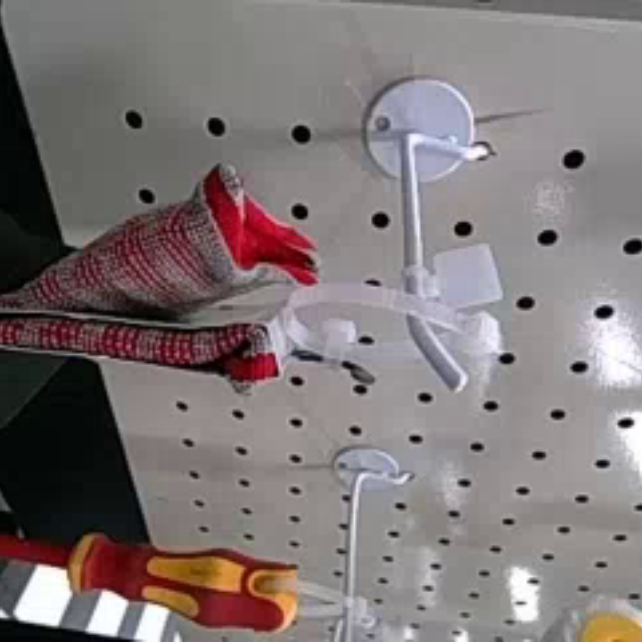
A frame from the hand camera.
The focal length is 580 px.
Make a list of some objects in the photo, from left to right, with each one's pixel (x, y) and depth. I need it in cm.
gray metal object: [362, 469], 30.0 cm
white pegboard hook: [418, 132], 18.4 cm

